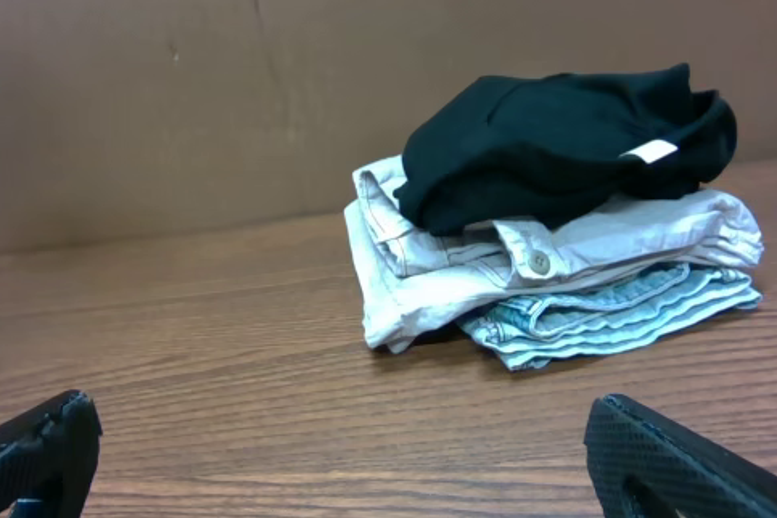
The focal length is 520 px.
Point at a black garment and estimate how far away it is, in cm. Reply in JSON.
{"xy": [512, 156], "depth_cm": 33.0}
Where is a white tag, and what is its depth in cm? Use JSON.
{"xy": [655, 150], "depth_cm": 32.3}
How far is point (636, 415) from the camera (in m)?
0.08
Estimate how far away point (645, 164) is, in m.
0.32
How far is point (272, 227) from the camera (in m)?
0.64
